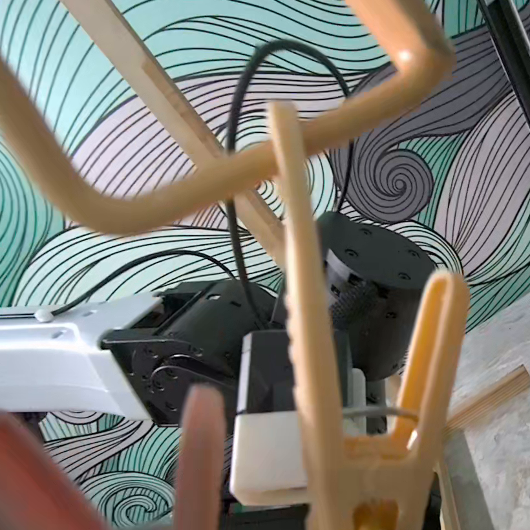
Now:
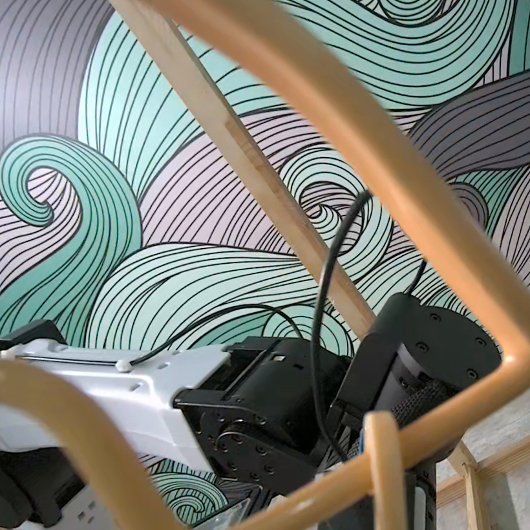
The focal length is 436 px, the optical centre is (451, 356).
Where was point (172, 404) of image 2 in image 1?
[100, 345]
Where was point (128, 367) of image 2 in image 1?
[49, 317]
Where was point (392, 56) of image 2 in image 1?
[325, 19]
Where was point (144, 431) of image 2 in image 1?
[71, 381]
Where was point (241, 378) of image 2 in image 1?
[174, 317]
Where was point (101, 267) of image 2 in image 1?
[20, 252]
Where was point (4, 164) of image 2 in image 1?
out of view
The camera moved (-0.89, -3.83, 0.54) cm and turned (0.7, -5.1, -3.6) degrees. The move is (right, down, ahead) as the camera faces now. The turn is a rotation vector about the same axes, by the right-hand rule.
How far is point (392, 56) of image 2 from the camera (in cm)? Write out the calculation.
Same point in image 1: (325, 19)
Lens distortion: small, but non-square pixels can throw off triangulation
Estimated depth ≈ 57.1 cm
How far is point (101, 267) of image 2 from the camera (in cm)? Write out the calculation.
Same point in image 1: (20, 252)
Lens distortion: small, but non-square pixels can throw off triangulation
Estimated depth ≈ 67.0 cm
